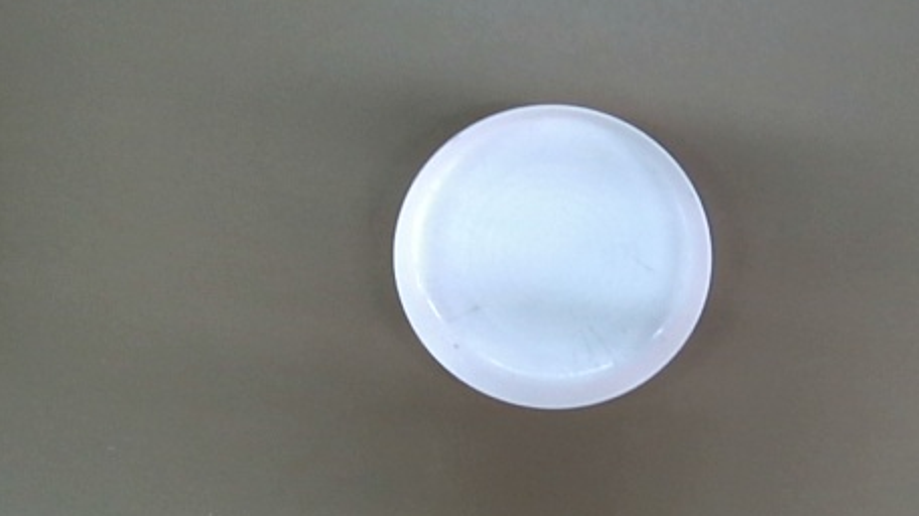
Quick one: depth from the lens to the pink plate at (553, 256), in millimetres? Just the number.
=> 469
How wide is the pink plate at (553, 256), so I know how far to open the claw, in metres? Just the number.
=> 0.186
